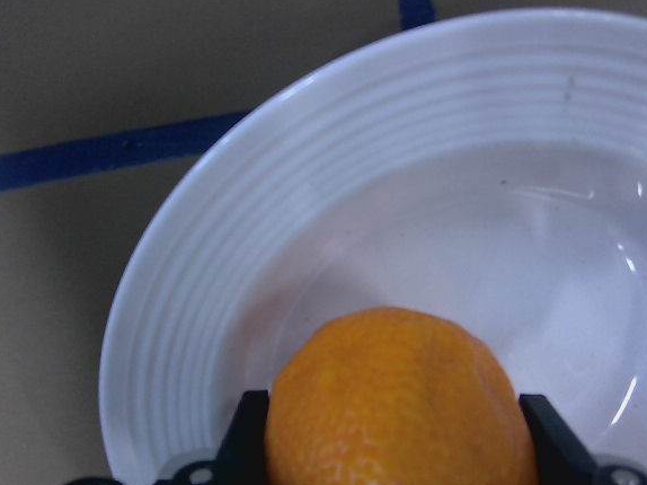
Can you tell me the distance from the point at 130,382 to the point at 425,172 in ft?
0.319

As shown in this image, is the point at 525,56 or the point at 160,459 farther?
the point at 160,459

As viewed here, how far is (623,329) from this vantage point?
0.170 m

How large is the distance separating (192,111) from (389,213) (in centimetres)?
6.4

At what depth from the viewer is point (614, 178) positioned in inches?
5.35

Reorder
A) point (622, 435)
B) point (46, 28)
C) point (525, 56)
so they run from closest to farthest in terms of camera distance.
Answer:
1. point (525, 56)
2. point (46, 28)
3. point (622, 435)

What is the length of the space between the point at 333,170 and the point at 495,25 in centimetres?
4.8

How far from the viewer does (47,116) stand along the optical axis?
15.1 cm

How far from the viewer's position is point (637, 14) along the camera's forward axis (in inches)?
5.74

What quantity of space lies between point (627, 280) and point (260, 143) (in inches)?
4.78

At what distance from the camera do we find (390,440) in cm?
11.1

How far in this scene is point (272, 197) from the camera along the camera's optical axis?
12.7 cm

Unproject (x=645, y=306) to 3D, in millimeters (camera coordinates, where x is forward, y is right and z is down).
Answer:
(164, 103, 20)

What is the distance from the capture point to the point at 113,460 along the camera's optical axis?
0.495ft

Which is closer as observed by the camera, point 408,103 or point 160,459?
point 408,103

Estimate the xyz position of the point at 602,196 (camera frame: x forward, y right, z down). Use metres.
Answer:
(0.142, 0.077, -0.013)

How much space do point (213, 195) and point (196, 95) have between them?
0.136 ft

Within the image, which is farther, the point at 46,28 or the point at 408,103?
the point at 46,28

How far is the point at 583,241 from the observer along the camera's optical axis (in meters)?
0.155

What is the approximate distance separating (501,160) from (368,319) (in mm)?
53

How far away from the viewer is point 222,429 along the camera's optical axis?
16.1cm

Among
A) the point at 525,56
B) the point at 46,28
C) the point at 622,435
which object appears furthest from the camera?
the point at 622,435

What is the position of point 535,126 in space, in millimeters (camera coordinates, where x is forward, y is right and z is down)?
(125, 51, -28)
